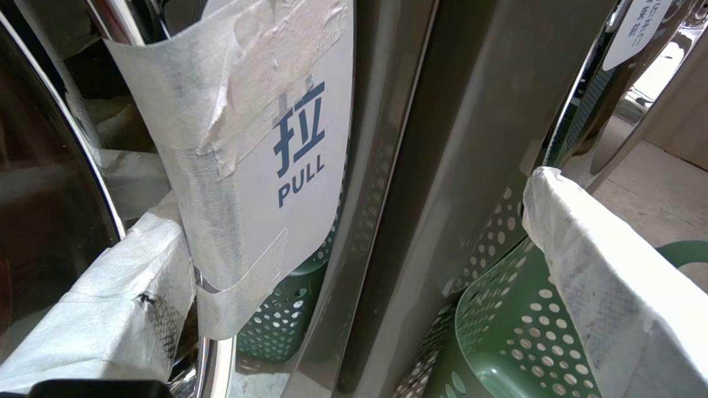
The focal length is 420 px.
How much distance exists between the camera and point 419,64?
19.9 centimetres

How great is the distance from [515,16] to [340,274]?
0.19 metres

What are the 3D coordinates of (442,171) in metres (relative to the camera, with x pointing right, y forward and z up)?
(0.052, 0.251, 0.016)

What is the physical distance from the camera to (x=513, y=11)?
19.3 cm

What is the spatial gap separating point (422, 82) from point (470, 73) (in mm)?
25

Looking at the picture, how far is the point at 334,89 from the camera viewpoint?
0.443 feet

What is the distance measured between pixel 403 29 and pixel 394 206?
4.36 inches

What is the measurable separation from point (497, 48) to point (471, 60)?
0.01 metres

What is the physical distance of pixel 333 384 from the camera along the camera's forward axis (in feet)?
1.42

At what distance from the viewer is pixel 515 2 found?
19.1 cm

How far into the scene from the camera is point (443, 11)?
18.5cm

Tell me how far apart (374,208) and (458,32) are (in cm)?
11.0

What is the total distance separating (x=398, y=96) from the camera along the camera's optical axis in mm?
207

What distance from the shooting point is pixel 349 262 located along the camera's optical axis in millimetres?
290

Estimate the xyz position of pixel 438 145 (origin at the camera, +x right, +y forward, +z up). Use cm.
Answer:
(4.7, 23.7, 3.0)

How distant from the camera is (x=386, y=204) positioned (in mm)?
260

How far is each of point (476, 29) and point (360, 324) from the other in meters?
0.25

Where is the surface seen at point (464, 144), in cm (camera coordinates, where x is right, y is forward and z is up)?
(6.2, 24.0, 3.1)
